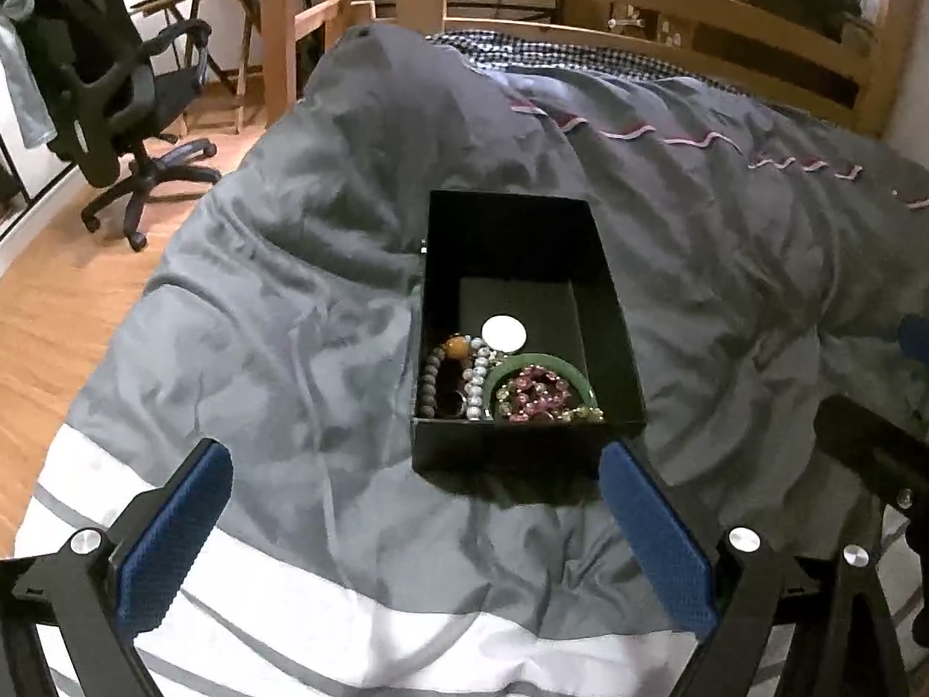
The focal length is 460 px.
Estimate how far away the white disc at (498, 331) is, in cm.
32.4
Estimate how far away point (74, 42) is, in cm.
83.0
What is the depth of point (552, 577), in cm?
20.5
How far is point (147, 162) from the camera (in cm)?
133.3
